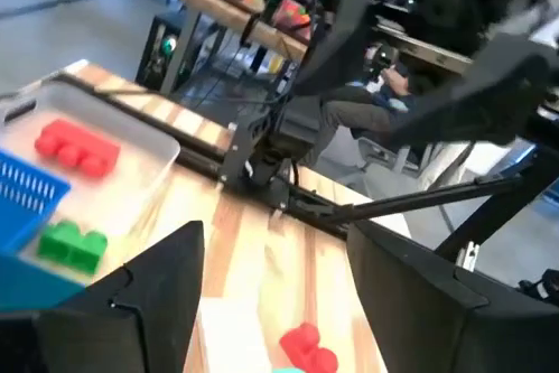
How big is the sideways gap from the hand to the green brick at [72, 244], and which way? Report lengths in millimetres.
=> It comes to 192 mm to the left.
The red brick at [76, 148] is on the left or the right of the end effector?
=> Left, I think.
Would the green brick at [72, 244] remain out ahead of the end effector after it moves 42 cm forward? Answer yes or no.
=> no
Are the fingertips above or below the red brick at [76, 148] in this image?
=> The fingertips appear below the red brick at [76, 148] in the image.
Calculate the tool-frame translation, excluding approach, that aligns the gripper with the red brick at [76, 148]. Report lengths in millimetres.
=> It's 240 mm to the left and 76 mm down.
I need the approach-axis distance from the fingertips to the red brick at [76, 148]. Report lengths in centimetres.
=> Approx. 36.6 cm.
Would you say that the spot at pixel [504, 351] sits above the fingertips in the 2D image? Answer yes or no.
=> No.
